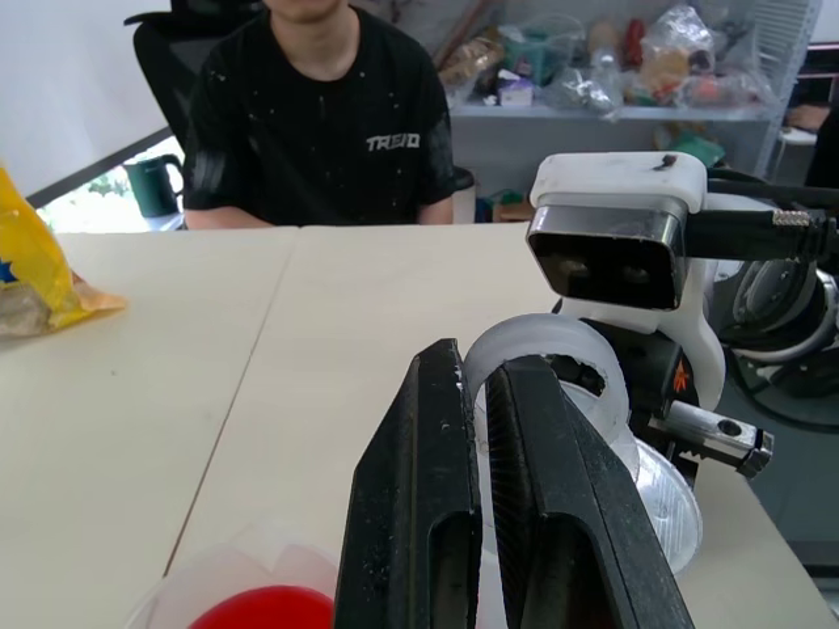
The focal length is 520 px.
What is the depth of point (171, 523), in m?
0.317
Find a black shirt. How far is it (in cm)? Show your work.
Location: (315, 110)
Edges: (190, 117), (447, 117)
Size in pixels = 447 - 190 = 257 px
Actual size ≈ 43.6 cm
Depth = focal length * actual size / size in pixels = 520 * 43.6 / 257 = 88.2 cm
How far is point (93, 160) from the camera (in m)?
1.018
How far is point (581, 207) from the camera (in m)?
0.147
